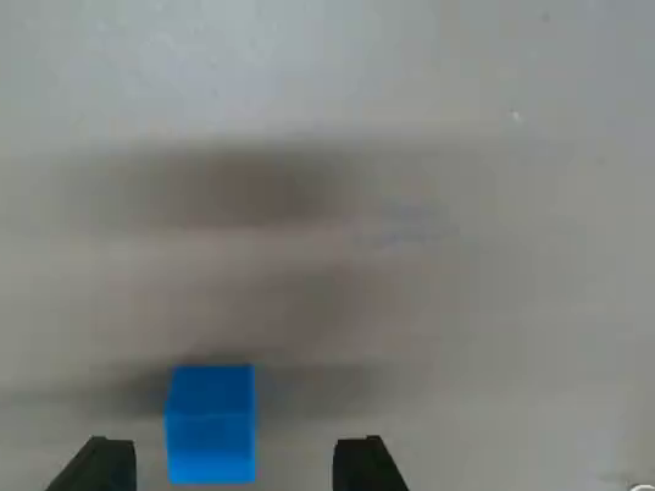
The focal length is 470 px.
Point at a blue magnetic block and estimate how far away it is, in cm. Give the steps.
Location: (212, 421)
Edges: (210, 365), (210, 483)
Apparent size = 483 − 365 = 118 px
Real size ≈ 4.8 cm
Depth = focal length × real size ÷ apparent size = 470 × 4.8 ÷ 118 = 19.1 cm
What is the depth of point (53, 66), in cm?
16.0
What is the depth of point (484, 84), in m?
0.169
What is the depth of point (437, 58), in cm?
16.5
